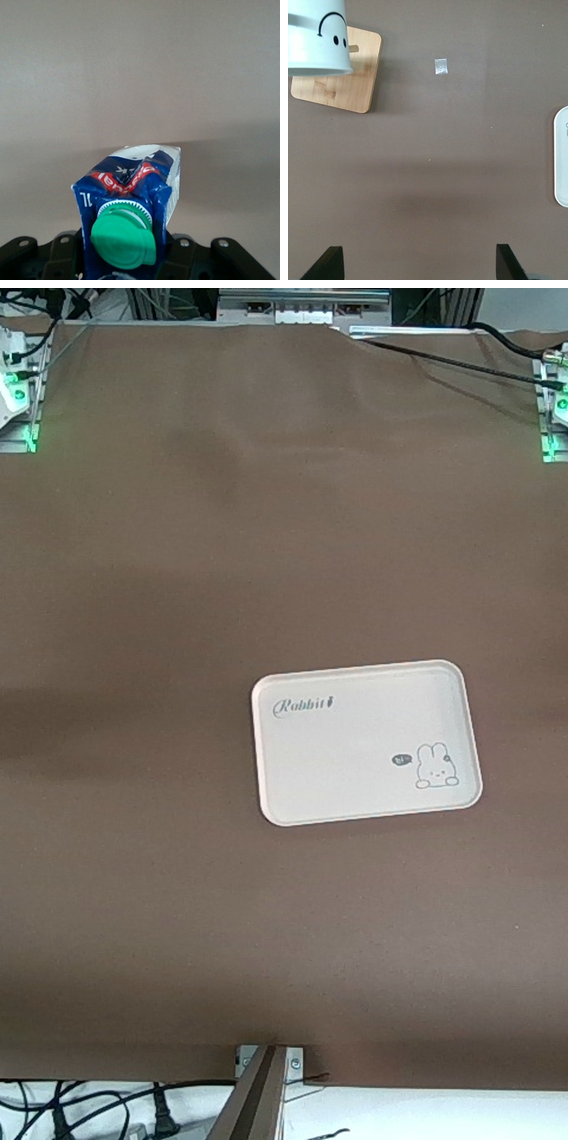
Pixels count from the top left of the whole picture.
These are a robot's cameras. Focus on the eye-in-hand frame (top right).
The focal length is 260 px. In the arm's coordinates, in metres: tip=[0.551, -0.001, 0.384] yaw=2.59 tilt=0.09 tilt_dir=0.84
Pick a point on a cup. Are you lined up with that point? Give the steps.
Cup: at (299, 36)
Going straight down, the gripper lands at: (436, 149)
Gap right in the picture: about -0.116 m
Gap up in the picture: about 0.158 m
Picture right, in the arm's axes = (cos(yaw), sin(yaw)) = (cos(2.59), sin(2.59)) = (-0.852, 0.524)
Picture up, in the arm's axes = (-sin(yaw), cos(yaw)) = (-0.524, -0.852)
Move = gap right * picture right + gap up * picture up = -0.116 * (-0.852, 0.524) + 0.158 * (-0.524, -0.852) = (0.016, -0.195) m
Target = tip + move = (0.551, -0.001) + (0.016, -0.195) = (0.567, -0.196) m
Length of the move = sqrt(0.016^2 + (-0.195)^2) = 0.196 m
Lined up (within 0.02 m)? 0.196 >= 0.02, so no
